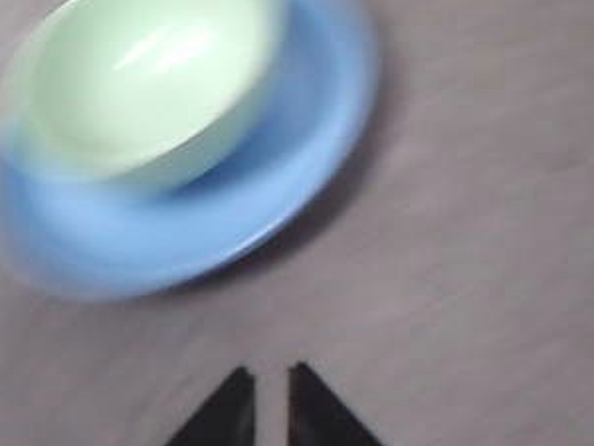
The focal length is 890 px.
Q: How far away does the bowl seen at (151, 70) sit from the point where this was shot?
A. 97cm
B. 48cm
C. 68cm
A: B
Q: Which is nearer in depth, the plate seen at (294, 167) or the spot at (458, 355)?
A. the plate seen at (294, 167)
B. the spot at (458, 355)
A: B
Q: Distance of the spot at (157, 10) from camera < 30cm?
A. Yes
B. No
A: B
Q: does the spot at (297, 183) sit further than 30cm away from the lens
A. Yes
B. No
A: A
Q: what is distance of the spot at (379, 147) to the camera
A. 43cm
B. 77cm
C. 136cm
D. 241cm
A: A
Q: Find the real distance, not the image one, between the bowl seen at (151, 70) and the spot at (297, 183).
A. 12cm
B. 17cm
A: A
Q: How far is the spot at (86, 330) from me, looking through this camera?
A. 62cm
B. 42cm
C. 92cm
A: B
